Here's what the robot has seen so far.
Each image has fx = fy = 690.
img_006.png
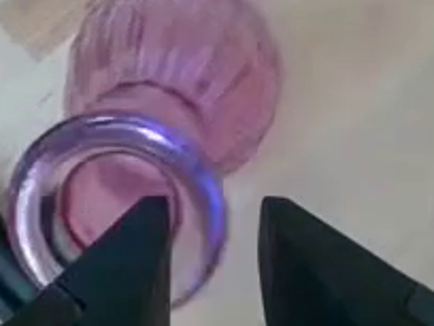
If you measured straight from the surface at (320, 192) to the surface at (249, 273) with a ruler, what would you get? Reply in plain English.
The direct distance between the surface at (320, 192) and the surface at (249, 273) works out to 41mm.
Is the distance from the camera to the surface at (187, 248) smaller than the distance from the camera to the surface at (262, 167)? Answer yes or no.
yes
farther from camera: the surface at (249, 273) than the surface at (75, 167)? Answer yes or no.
yes
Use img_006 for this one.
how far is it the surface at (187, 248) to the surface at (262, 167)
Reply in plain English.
The surface at (262, 167) lies at a distance from the surface at (187, 248) of about 150mm.
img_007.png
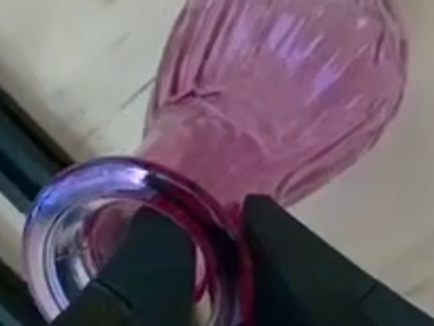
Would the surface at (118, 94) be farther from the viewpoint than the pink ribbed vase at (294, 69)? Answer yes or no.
yes
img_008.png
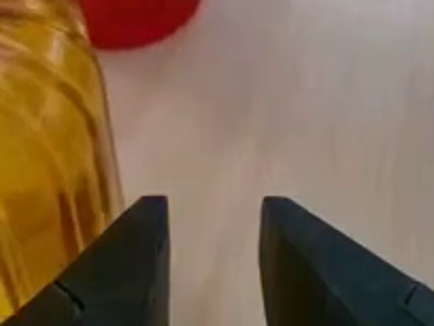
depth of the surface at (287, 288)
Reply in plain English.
In this image, the depth of the surface at (287, 288) is roughly 90mm.
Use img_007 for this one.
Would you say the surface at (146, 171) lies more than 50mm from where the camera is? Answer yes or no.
yes
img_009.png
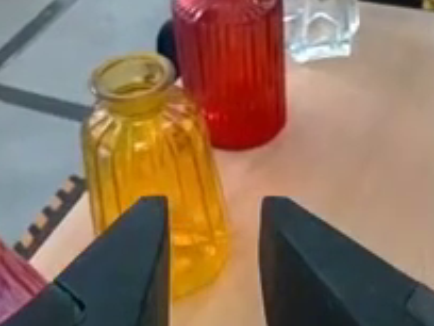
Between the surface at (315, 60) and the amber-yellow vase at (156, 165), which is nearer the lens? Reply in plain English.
Of the amber-yellow vase at (156, 165) and the surface at (315, 60), the camera is closer to the amber-yellow vase at (156, 165).
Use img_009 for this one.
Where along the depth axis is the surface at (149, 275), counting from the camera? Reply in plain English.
The camera sees the surface at (149, 275) at a depth of 77mm.
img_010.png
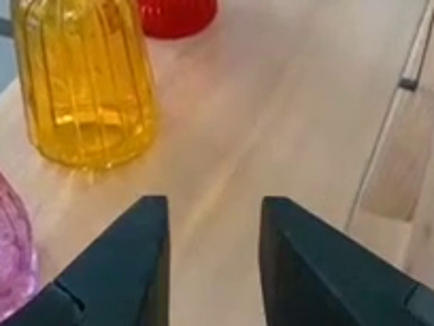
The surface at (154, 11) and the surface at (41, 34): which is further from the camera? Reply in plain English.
Between the surface at (154, 11) and the surface at (41, 34), the more distant from the lens is the surface at (154, 11).
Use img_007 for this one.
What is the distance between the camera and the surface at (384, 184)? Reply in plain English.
The distance from the camera to the surface at (384, 184) is 247mm.
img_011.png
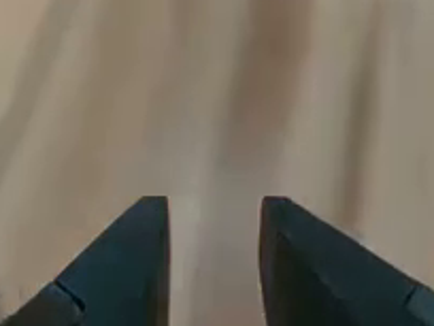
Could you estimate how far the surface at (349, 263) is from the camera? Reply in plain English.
The range from the camera to the surface at (349, 263) is 83mm.
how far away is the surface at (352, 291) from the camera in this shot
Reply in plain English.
The image puts the surface at (352, 291) at a depth of 76mm.
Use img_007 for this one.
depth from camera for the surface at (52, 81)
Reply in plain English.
The surface at (52, 81) sits 246mm from the camera.
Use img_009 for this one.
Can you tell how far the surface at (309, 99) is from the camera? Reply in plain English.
The camera is separated from the surface at (309, 99) by 432mm.
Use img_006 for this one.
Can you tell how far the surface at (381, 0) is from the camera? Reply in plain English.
The image puts the surface at (381, 0) at a depth of 236mm.
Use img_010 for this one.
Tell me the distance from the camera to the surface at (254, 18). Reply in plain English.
From where the picture was taken, the surface at (254, 18) is about 412mm away.
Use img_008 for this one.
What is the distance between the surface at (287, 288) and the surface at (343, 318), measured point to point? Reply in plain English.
The distance separating the surface at (287, 288) and the surface at (343, 318) is roughly 18mm.
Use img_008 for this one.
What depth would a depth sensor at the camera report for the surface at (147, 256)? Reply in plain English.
The surface at (147, 256) has a depth from the camera of 82mm.
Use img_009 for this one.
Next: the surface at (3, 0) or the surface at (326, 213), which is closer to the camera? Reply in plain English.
Checking the surface at (3, 0) against the surface at (326, 213), the one with less depth is the surface at (326, 213).
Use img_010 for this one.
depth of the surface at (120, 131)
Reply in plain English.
The surface at (120, 131) has a depth from the camera of 324mm.
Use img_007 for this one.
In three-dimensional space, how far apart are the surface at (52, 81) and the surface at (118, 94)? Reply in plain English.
As the crow flies, the surface at (52, 81) to the surface at (118, 94) is 25mm.
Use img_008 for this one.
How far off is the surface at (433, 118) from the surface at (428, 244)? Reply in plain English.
The segment joining the surface at (428, 244) and the surface at (433, 118) has a length of 40mm.
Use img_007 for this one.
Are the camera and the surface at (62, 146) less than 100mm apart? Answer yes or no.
no
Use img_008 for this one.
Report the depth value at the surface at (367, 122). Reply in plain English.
The depth of the surface at (367, 122) is 195mm.
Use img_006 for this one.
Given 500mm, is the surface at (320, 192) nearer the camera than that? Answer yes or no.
yes
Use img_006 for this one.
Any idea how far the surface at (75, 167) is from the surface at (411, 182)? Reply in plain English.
distance from the surface at (75, 167) to the surface at (411, 182) is roughly 176mm
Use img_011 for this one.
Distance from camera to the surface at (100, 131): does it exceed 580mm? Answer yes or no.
no
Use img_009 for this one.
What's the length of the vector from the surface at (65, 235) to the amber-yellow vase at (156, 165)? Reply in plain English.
The distance of the surface at (65, 235) from the amber-yellow vase at (156, 165) is about 105mm.
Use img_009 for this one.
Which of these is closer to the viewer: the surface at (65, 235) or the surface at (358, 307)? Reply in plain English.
Of the surface at (358, 307) and the surface at (65, 235), the one nearer the lens is the surface at (358, 307).
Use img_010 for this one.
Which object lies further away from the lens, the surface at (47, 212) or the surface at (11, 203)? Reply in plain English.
Between the surface at (47, 212) and the surface at (11, 203), the object deeper in the scene is the surface at (47, 212).
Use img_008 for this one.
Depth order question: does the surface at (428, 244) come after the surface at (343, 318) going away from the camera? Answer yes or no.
yes
